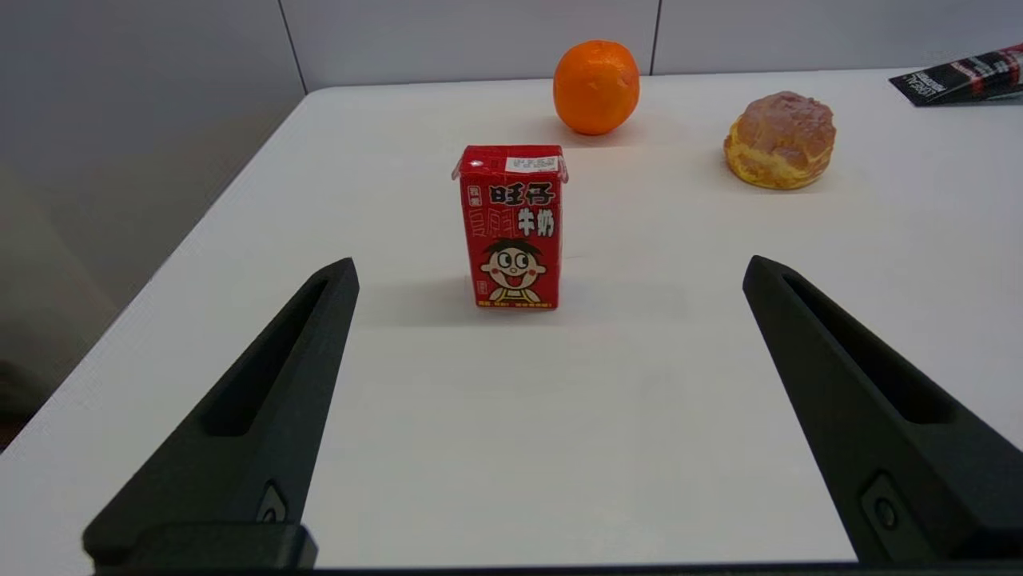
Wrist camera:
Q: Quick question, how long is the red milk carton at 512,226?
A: I'd say 0.089 m.
